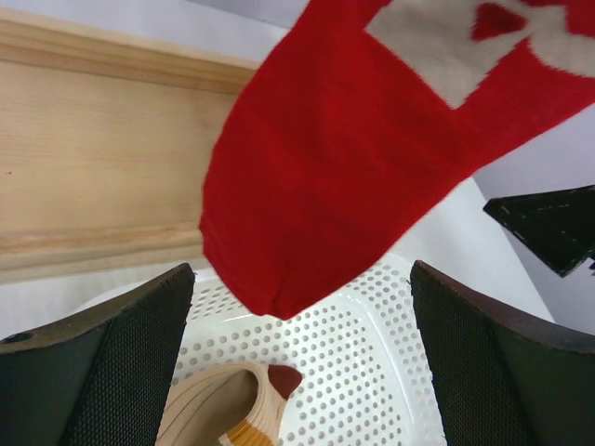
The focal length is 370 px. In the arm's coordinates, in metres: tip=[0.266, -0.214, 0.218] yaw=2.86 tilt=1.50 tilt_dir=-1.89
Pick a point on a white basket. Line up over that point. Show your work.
White basket: pixel (354, 346)
Spot straight below the gripper: (175, 370)
Error right in the image ≈ 0.183 m
Error up in the image ≈ 0.047 m
Image right, in the arm's axes = (cos(yaw), sin(yaw)) = (cos(2.86), sin(2.86)) = (-0.961, 0.278)
Image up, in the arm's axes = (-sin(yaw), cos(yaw)) = (-0.278, -0.961)
Move = error right × image right + error up × image up = 0.183 × (-0.961, 0.278) + 0.047 × (-0.278, -0.961) = (-0.189, 0.006) m
New position = tip + move = (0.266, -0.214) + (-0.189, 0.006) = (0.077, -0.208) m
Distance to move = √((-0.189)² + 0.006²) = 0.189 m
Already lined up (within 0.02 m)? 0.189 ≥ 0.02, so no
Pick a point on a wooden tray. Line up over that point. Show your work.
Wooden tray: pixel (112, 116)
Spot straight below the gripper: (175, 370)
Error right in the image ≈ -0.113 m
Error up in the image ≈ 0.234 m
Image right, in the arm's axes = (cos(yaw), sin(yaw)) = (cos(2.86), sin(2.86)) = (-0.961, 0.278)
Image up, in the arm's axes = (-sin(yaw), cos(yaw)) = (-0.278, -0.961)
Move = error right × image right + error up × image up = -0.113 × (-0.961, 0.278) + 0.234 × (-0.278, -0.961) = (0.044, -0.256) m
New position = tip + move = (0.266, -0.214) + (0.044, -0.256) = (0.310, -0.470) m
Distance to move = √(0.044² + (-0.256)²) = 0.260 m
Already lined up (within 0.02 m)? 0.260 ≥ 0.02, so no
